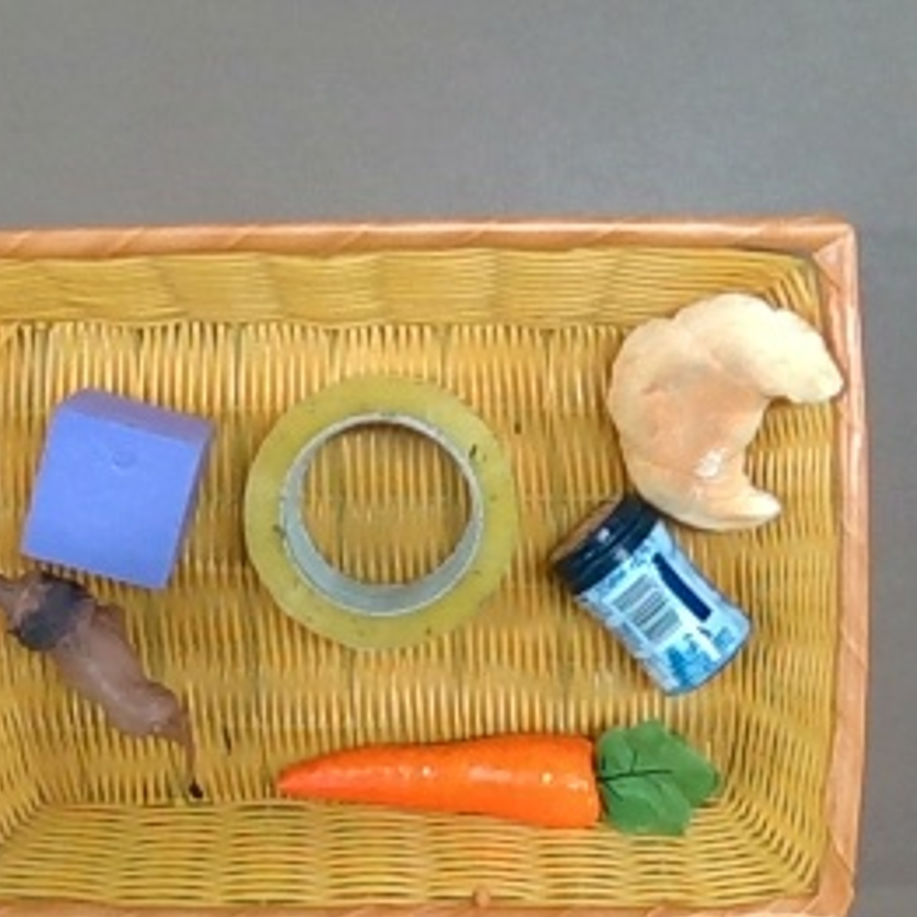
The purple cube sits 53.1 centimetres from the camera.
A straight line from the carrot at pixel 519,775 to the small can at pixel 621,565 would be 10.3 centimetres long.
The real-world width of the tape is close to 10.9 centimetres.
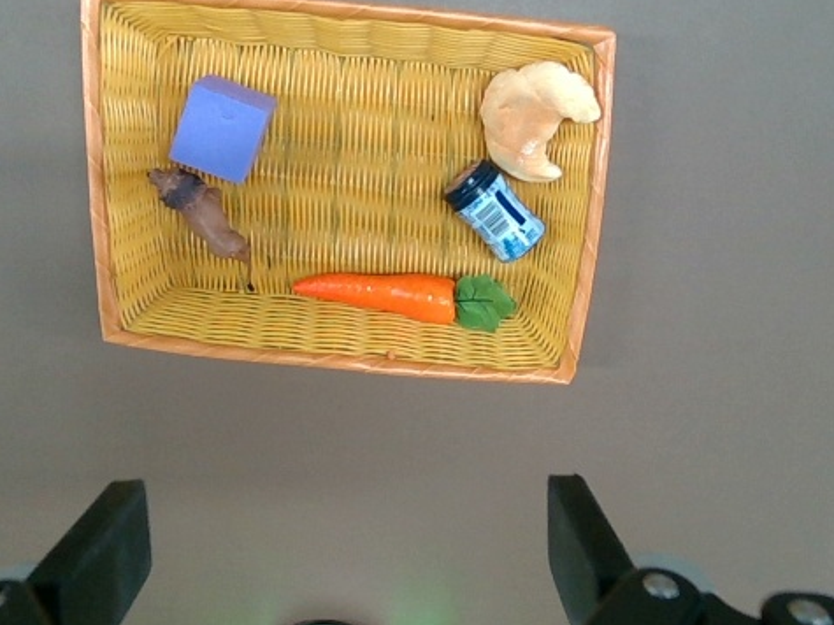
The yellow basket sits 56.2 centimetres from the camera.
A straight line from the purple cube at pixel 225,114 to the carrot at pixel 474,302 would be 25.1 centimetres long.
The real-world width of the yellow basket is close to 39.3 centimetres.
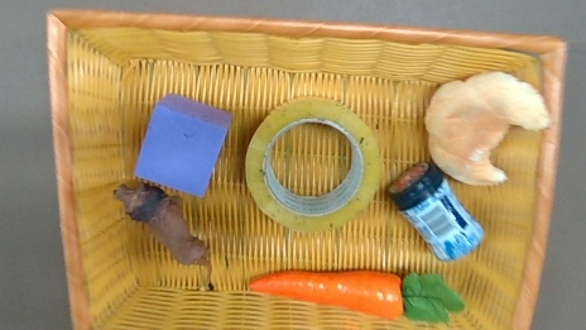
The tape sits 41.4 centimetres from the camera.
A straight line from the small can at pixel 421,192 to the carrot at pixel 370,292 would be 10.3 centimetres long.
